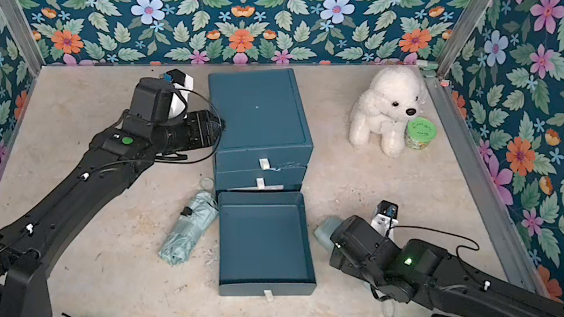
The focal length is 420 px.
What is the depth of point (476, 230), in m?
0.923
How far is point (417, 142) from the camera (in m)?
1.030
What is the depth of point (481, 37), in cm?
109.4
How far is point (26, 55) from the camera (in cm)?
121.1
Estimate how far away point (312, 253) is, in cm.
83.9
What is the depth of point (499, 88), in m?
1.027
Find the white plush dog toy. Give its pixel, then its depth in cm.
(395, 96), 92.3 cm
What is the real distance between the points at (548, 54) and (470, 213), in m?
0.375
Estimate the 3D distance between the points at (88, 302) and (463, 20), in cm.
113.1
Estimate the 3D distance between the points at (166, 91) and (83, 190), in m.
0.199
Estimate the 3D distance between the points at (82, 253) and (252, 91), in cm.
49.1
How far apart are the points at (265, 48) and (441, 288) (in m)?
0.795
